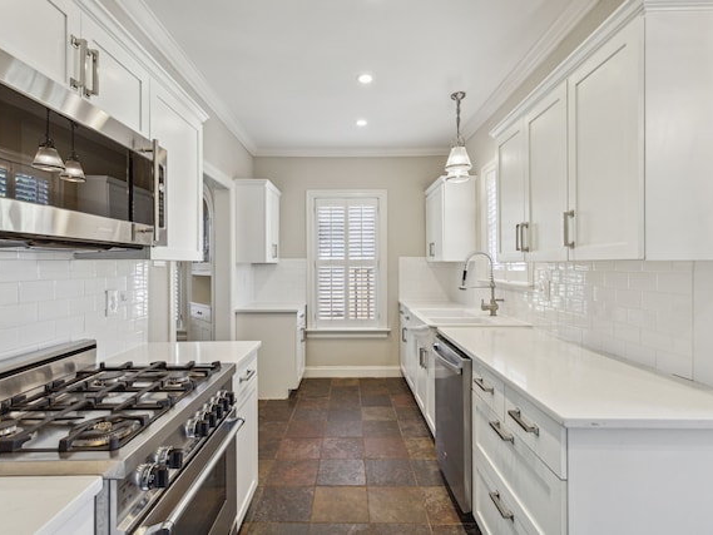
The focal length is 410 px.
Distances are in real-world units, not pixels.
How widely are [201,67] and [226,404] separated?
236cm

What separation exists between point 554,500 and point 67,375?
179 cm

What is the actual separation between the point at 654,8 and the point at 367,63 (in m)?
1.86

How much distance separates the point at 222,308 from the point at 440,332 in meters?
2.20

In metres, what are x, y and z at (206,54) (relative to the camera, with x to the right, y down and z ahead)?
(-1.00, -1.41, 2.68)

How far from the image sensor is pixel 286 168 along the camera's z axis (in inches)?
193

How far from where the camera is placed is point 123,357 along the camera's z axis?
1.98m

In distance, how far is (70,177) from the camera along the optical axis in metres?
1.10

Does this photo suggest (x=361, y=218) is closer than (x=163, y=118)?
No

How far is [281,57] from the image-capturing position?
2.72 metres

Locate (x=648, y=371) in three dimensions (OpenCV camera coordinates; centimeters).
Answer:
(115, 41, 164)

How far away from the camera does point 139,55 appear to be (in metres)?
1.61

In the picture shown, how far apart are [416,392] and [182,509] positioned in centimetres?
284

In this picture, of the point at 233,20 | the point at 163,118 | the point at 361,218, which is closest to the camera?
the point at 163,118

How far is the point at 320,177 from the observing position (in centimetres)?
490

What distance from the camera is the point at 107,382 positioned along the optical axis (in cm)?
152

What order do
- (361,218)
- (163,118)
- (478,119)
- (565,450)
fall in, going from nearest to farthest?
1. (565,450)
2. (163,118)
3. (478,119)
4. (361,218)

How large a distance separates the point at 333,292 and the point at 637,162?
12.6 ft

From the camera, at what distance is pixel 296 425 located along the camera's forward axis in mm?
3442

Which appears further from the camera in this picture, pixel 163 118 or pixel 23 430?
pixel 163 118

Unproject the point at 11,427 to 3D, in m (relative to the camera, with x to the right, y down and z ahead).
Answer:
(-0.93, 0.43, 1.08)

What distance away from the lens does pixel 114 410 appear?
1219mm

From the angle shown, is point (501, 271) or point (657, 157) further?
point (501, 271)
